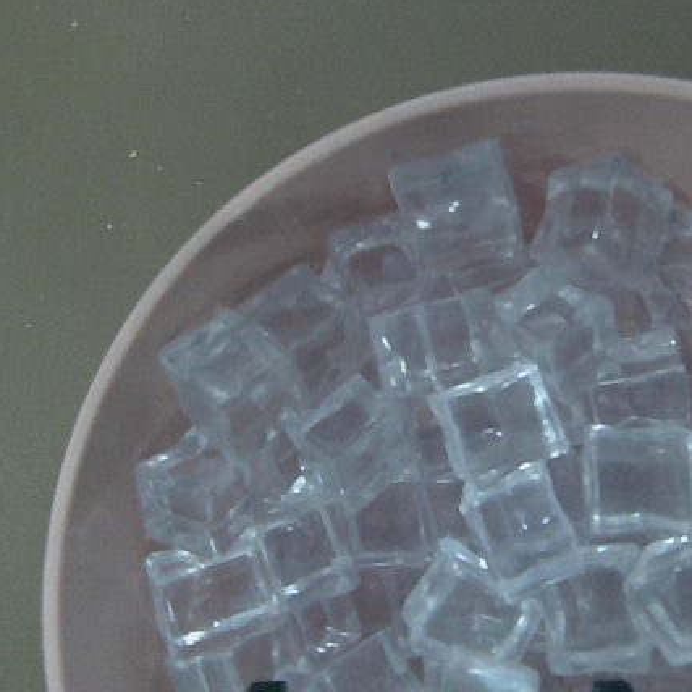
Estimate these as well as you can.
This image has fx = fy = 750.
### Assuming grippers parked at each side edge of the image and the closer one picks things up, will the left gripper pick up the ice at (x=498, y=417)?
no

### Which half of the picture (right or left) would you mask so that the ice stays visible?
left

